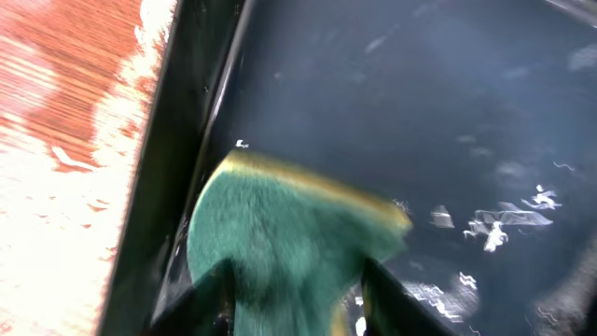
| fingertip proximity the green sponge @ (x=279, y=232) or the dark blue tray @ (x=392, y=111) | green sponge |
